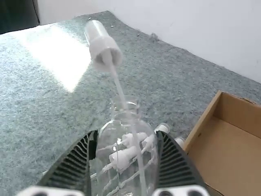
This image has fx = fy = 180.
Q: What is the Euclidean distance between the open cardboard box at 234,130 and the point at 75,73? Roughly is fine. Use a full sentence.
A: As the crow flies, the open cardboard box at 234,130 to the point at 75,73 is 35 cm.
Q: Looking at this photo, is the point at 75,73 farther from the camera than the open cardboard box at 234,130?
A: Yes
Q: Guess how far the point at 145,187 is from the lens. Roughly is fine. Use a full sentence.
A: The estimated depth of the point at 145,187 from the camera is 12 cm.
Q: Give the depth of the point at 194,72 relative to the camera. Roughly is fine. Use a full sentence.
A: The camera sees the point at 194,72 at a depth of 50 cm.
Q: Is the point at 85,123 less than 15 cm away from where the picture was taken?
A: No
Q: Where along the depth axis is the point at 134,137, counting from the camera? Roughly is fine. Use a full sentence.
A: The estimated depth of the point at 134,137 from the camera is 12 cm.
